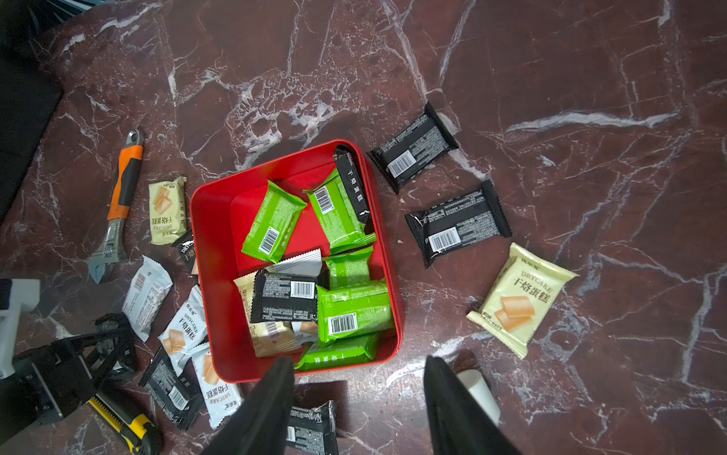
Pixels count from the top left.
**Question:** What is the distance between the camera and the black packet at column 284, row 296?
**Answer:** 0.262 meters.

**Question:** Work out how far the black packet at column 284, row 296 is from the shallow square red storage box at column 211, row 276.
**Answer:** 0.080 meters.

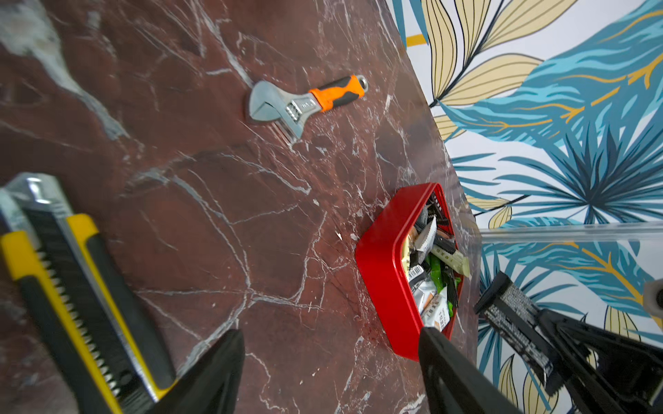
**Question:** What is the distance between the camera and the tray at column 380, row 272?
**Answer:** 0.267 meters.

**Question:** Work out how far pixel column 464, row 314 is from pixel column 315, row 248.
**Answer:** 0.542 meters.

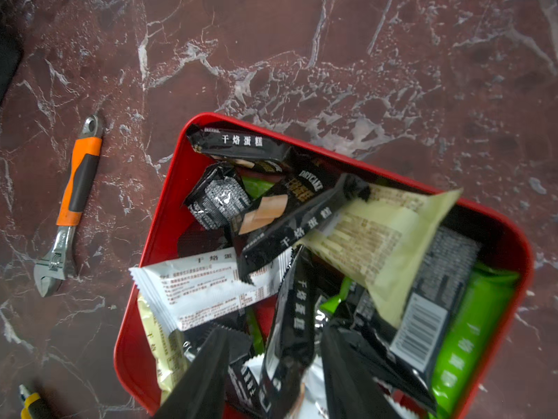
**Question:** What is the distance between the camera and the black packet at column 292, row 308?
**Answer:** 0.127 meters.

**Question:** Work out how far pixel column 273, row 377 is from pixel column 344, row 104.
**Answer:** 0.165 meters.

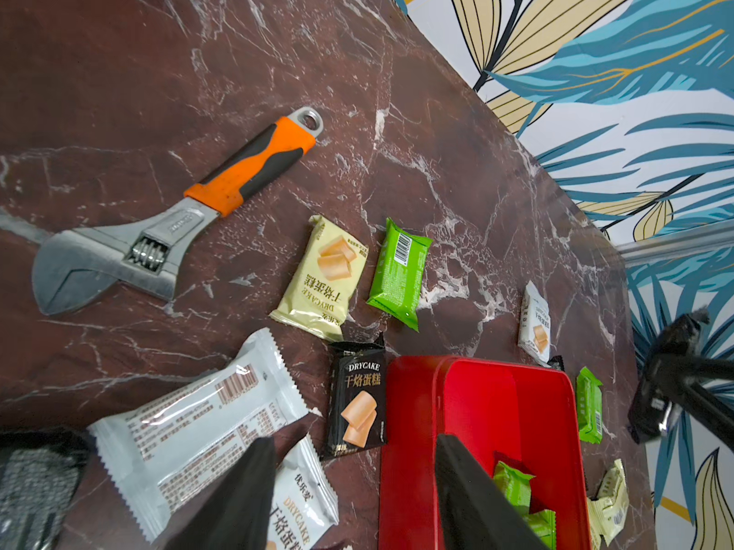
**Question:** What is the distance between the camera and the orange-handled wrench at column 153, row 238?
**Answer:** 0.160 meters.

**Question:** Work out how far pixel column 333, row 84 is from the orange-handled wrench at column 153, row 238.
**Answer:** 0.198 meters.

